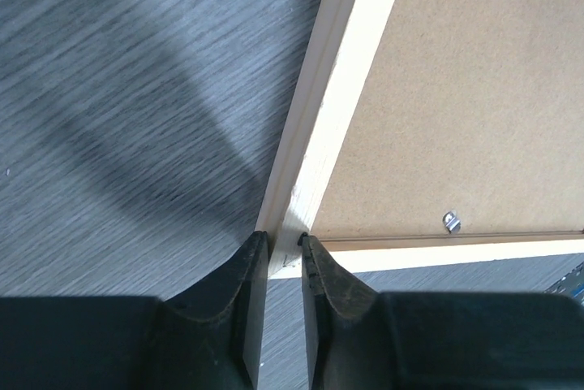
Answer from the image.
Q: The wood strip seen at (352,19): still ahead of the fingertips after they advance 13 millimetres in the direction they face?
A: Yes.
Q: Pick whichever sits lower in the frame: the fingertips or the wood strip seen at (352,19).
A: The fingertips.
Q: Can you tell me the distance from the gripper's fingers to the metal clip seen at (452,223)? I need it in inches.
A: About 4.6 inches.
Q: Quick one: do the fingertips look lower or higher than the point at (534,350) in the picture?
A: Higher.
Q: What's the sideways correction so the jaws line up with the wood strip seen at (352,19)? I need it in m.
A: 0.023 metres right.
